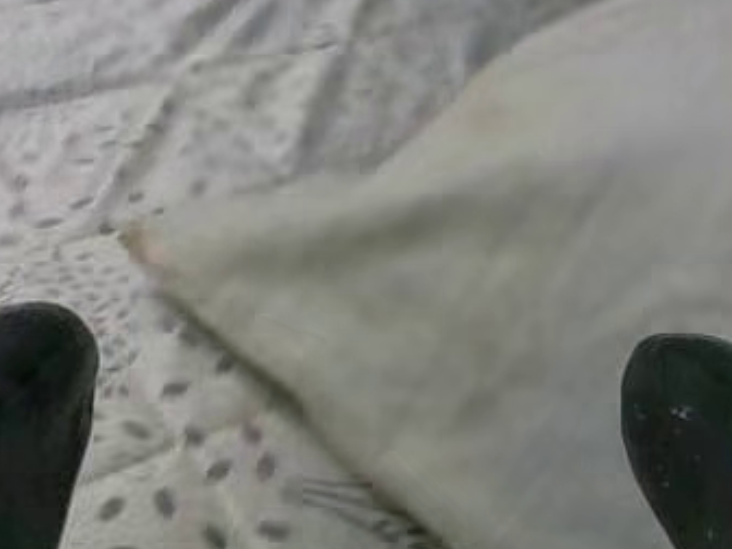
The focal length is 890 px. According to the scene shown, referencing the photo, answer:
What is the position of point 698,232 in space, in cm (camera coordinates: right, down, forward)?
(6.9, -0.9, 18.9)

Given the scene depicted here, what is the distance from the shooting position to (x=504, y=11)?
534 millimetres

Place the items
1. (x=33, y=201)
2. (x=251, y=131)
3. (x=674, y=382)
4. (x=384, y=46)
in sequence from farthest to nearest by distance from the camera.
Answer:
(x=384, y=46) > (x=251, y=131) > (x=33, y=201) > (x=674, y=382)

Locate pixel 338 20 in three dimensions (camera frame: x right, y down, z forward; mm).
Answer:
(-16, -141, 496)

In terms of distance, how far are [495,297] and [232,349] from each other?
0.105m

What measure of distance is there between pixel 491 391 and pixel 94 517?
0.360 feet

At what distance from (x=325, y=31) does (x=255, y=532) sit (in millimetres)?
321

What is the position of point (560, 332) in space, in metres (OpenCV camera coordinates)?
(0.043, 0.013, 0.202)

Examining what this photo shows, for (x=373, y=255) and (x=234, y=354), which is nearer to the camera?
(x=373, y=255)

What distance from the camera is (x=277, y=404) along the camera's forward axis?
26.8 centimetres

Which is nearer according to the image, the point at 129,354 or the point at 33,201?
the point at 129,354

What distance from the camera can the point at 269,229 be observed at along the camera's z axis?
0.247 meters

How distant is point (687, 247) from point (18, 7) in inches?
15.71

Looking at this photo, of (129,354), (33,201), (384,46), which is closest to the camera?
(129,354)

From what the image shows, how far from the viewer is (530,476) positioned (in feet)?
0.687

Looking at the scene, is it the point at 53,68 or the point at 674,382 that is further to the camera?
the point at 53,68

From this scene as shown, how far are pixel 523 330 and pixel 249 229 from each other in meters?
0.088

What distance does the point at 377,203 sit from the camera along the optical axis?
0.743ft

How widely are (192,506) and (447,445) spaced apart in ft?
0.235

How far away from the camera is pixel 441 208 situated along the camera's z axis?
0.713ft

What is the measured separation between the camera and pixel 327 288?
232mm

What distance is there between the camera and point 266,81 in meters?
0.432

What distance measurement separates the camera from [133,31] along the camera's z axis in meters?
0.458
